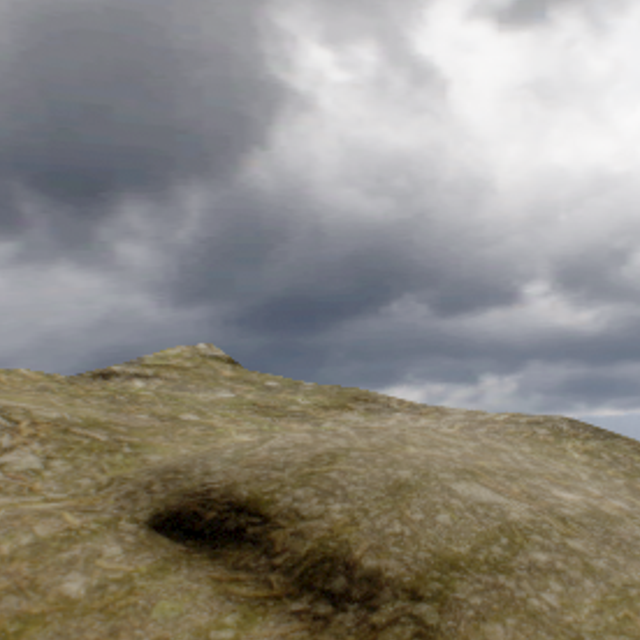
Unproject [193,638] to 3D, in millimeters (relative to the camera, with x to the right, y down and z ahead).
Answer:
(-2378, 6482, 15479)

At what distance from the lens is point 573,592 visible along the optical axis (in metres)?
16.1

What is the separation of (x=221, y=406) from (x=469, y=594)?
89.4 ft

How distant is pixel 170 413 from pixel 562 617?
964 inches

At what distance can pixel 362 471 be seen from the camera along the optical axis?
2121cm

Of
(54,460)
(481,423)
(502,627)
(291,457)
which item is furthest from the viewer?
(481,423)

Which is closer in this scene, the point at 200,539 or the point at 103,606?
the point at 103,606

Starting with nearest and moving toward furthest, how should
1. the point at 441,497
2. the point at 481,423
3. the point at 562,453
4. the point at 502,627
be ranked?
the point at 502,627
the point at 441,497
the point at 562,453
the point at 481,423

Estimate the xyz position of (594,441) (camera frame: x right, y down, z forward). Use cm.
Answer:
(1381, 630, 3516)

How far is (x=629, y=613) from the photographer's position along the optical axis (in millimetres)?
15200

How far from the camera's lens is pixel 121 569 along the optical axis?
1831cm

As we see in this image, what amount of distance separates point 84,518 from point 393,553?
8819 mm

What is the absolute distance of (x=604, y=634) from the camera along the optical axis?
47.3 ft

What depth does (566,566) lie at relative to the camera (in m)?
17.2

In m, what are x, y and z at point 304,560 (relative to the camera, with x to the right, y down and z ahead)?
(-0.21, 5.69, 17.52)

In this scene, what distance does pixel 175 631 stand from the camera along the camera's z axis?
15789mm

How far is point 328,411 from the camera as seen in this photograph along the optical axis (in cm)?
4327

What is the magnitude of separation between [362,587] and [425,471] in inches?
221

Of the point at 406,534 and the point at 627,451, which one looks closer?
the point at 406,534

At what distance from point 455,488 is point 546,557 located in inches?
142

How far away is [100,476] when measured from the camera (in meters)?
25.7

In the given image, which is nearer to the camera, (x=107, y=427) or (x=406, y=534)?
(x=406, y=534)

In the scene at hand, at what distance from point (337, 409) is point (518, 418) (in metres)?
10.9
